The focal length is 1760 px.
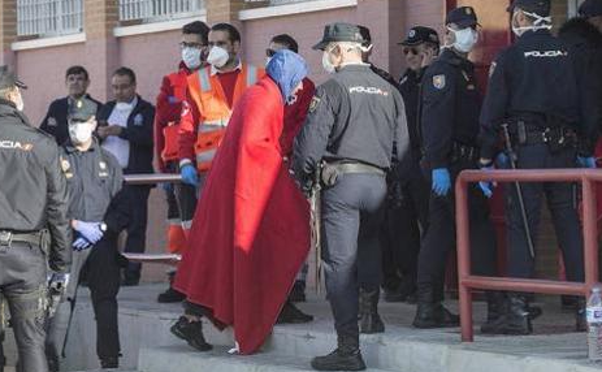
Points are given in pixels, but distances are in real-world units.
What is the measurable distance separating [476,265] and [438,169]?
68cm

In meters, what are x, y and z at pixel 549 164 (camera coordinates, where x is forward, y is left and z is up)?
(9.98, -1.41, 0.12)

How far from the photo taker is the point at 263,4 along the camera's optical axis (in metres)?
15.9

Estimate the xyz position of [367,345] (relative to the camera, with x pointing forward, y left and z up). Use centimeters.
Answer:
(1005, -38, -91)

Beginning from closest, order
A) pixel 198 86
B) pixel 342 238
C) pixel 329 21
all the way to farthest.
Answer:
pixel 342 238, pixel 198 86, pixel 329 21

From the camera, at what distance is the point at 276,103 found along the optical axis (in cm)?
1048

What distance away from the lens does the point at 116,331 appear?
11765 millimetres

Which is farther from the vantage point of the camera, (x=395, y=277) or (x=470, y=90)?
(x=395, y=277)

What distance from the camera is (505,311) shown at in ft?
33.2

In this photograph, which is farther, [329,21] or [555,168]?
[329,21]

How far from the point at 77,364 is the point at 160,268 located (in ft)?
9.60

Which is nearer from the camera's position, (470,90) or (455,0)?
(470,90)

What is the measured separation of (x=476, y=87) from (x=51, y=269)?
2.83 meters

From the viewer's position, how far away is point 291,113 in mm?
10928

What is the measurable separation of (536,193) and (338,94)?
134cm

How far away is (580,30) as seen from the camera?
11476mm

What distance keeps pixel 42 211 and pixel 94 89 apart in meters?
8.88

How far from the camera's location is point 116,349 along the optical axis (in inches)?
464

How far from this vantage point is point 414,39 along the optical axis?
11.8 metres

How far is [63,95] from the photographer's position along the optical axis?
18784mm

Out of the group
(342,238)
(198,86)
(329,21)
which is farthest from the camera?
(329,21)

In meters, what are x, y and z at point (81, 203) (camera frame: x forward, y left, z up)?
(11.26, 1.41, -0.11)

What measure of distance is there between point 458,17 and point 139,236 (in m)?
5.39
